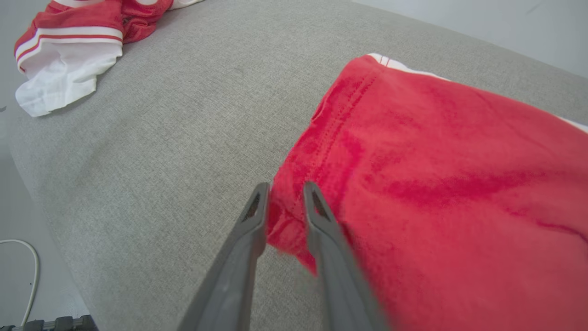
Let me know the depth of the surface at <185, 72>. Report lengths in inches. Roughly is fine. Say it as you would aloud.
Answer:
Nine inches
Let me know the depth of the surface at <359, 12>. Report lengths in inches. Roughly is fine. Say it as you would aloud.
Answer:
Eleven inches
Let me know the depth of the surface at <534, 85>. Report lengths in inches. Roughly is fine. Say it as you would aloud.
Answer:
Eight inches
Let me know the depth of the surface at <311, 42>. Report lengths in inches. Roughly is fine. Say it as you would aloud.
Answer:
Ten inches
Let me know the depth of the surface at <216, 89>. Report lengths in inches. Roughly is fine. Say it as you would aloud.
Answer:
Eight inches
